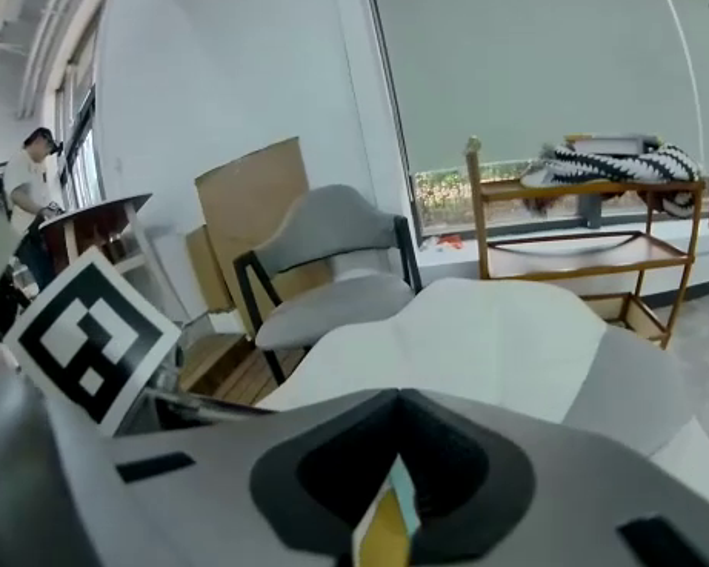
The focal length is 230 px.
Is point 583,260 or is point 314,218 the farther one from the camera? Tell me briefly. Seen from the camera, of point 583,260 and point 314,218 the further one is point 314,218.
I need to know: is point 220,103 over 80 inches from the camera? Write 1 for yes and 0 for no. 0
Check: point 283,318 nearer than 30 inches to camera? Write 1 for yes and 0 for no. 1
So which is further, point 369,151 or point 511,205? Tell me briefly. From the camera's viewpoint, the farther of point 369,151 and point 511,205 is point 511,205.
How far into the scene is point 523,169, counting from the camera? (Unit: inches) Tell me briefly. From the viewpoint of this photo, point 523,169 is 31.2 inches away.
